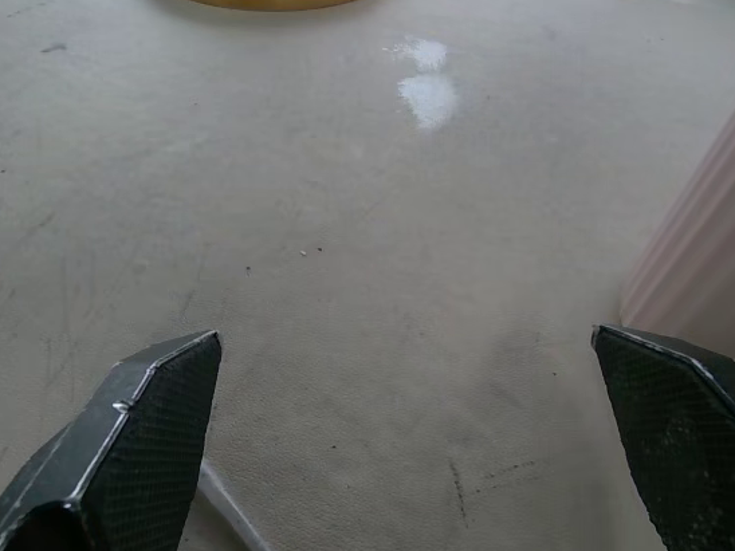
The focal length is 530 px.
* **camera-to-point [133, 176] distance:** 0.154 meters.
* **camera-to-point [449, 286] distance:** 0.134 meters.
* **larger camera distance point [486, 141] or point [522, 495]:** Point [486, 141].
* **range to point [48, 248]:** 0.134 meters.
